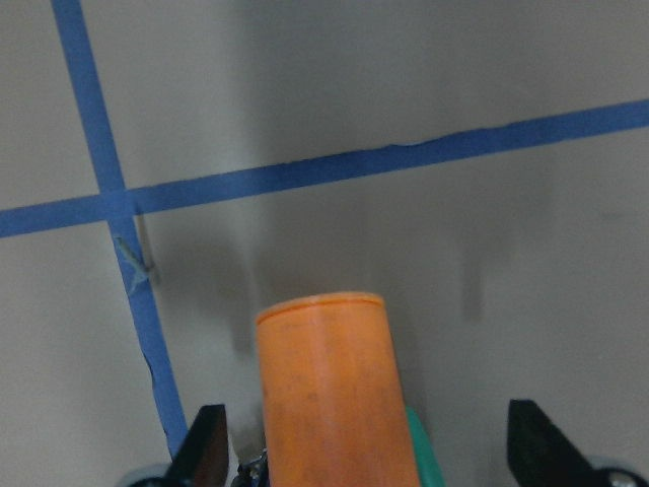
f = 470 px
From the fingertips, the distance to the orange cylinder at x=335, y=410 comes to 3 centimetres.
